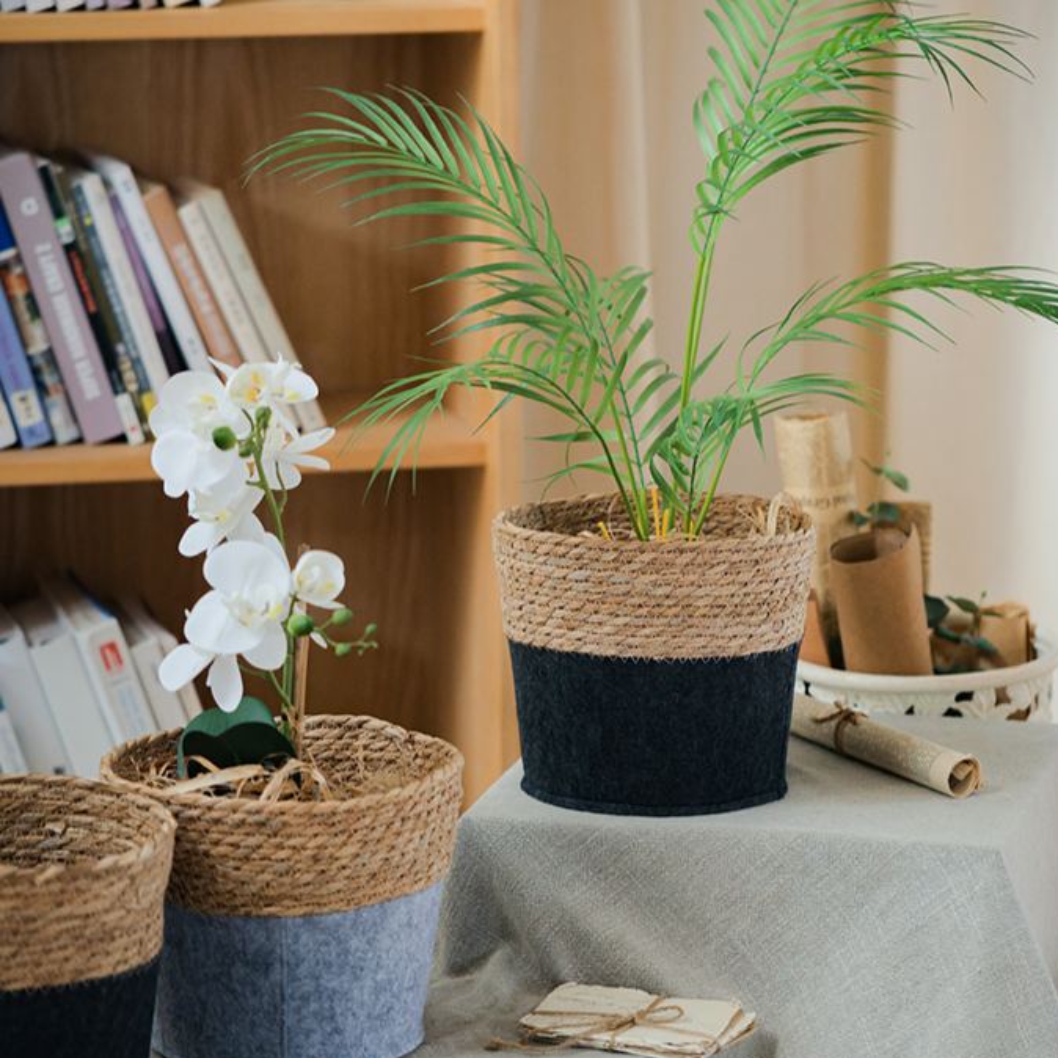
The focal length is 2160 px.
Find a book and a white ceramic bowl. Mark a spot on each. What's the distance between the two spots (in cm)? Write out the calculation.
Book: at (93, 300), depth: about 173.4 cm
White ceramic bowl: at (947, 688), depth: about 161.2 cm
Difference across the image: about 73.3 cm
Depth difference = 173.4 - 161.2 = 12.2 cm
Distance = sqrt(difference across the image^2 + depth difference^2) = sqrt(73.3^2 + 12.2^2) = 74.3 cm
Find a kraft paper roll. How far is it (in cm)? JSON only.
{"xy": [820, 490], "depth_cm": 170.1}
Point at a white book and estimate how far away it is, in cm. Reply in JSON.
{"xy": [248, 286], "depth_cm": 178.2}
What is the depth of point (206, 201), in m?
1.762
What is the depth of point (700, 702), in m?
1.401
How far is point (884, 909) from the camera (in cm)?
134.2
